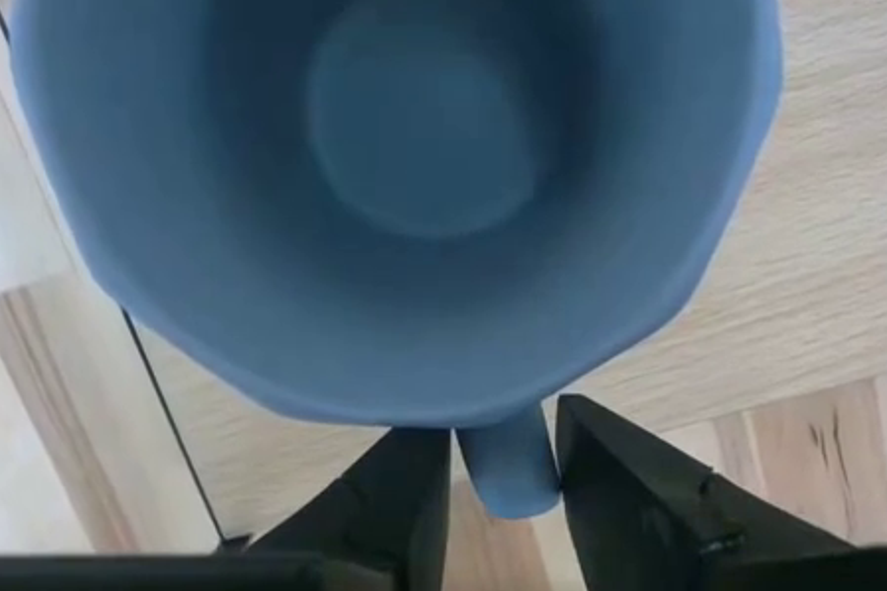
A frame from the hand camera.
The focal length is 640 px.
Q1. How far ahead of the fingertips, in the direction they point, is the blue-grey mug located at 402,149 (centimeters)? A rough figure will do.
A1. 6

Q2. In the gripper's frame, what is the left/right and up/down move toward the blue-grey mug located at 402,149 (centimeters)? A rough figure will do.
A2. 2 left, then 4 up

